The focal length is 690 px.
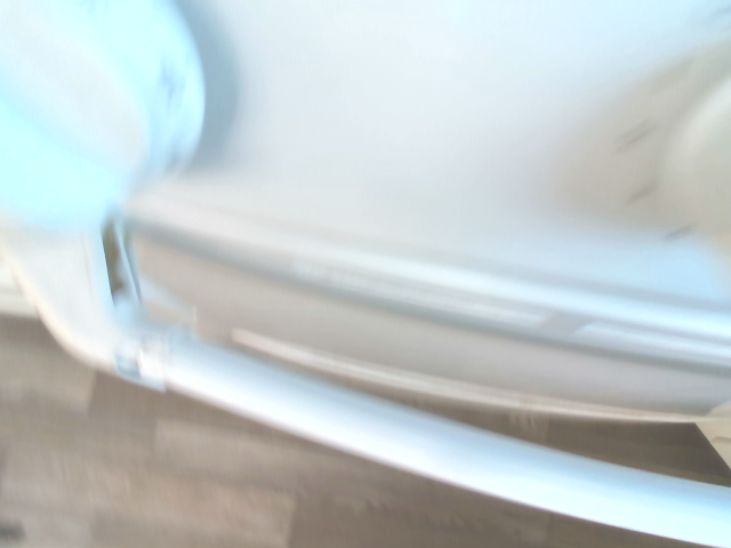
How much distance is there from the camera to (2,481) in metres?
1.043
